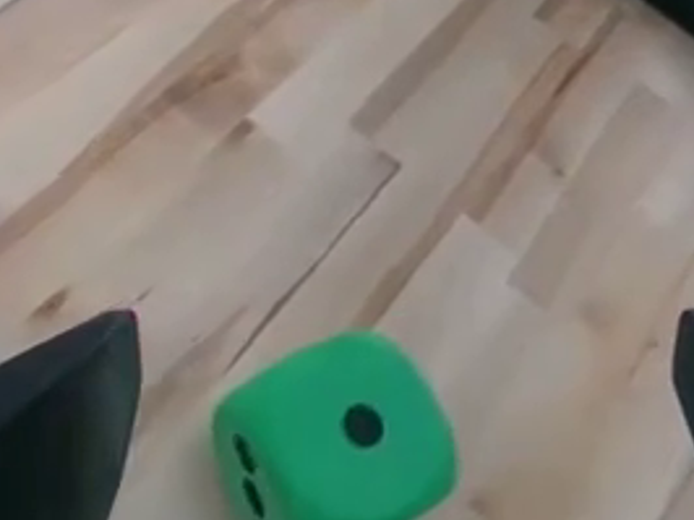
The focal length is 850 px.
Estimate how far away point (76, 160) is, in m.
0.44
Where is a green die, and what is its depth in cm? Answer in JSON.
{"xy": [330, 453], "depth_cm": 32.3}
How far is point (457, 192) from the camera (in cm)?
50.8
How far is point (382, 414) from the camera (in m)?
0.34
